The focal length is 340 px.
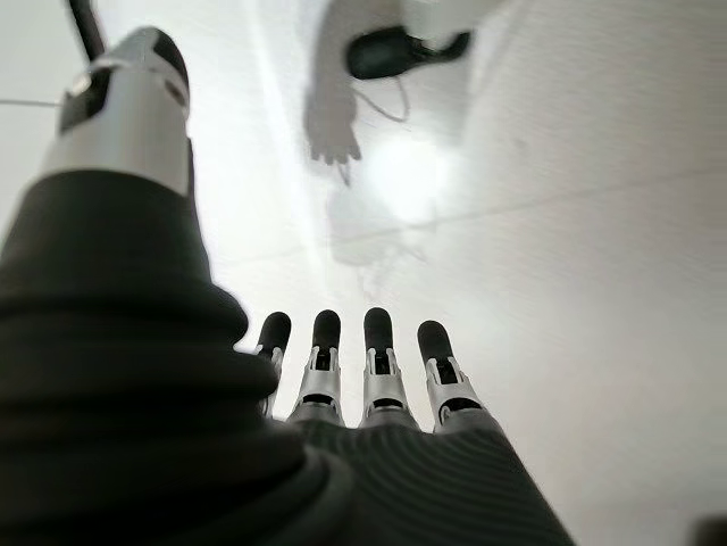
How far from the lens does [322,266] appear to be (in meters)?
0.446

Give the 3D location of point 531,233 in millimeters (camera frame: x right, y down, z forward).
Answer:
(227, -49, 393)

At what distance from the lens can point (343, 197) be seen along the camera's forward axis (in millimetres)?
409

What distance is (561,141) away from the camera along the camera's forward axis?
34.5 cm

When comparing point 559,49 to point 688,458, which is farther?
point 688,458

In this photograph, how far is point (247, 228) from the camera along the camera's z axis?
43.2 centimetres

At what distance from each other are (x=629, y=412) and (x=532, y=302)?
0.243 metres

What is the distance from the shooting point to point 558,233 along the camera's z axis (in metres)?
0.388

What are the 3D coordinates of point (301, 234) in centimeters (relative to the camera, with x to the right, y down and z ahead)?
(-4.3, -5.3, 43.2)

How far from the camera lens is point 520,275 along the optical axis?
41.5 centimetres

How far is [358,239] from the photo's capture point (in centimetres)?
42.7

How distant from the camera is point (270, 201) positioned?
0.418 meters

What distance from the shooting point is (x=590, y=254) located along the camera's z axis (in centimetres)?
39.2

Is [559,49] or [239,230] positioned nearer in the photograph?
[559,49]

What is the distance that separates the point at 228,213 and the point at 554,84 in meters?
0.375

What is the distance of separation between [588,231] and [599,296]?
89 millimetres

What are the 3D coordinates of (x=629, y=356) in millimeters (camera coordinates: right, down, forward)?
(388, 106, 442)

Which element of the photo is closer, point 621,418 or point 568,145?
point 568,145

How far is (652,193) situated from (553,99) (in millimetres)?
149

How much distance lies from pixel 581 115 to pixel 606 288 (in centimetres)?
20.8

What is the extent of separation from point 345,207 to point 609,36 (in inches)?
11.33
